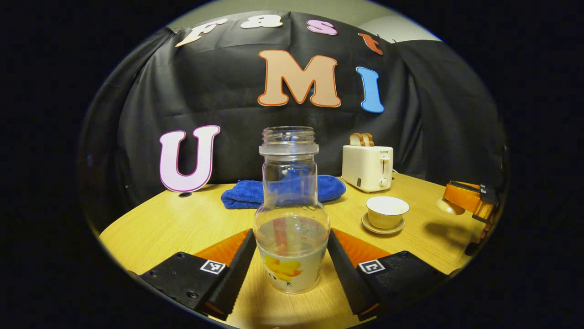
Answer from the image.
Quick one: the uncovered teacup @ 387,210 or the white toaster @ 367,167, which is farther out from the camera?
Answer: white toaster
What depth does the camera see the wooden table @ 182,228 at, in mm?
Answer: 219
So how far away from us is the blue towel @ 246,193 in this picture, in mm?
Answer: 353
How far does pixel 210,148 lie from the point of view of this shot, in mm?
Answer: 485
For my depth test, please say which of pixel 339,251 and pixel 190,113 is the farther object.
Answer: pixel 190,113
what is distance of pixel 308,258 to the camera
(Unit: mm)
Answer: 90
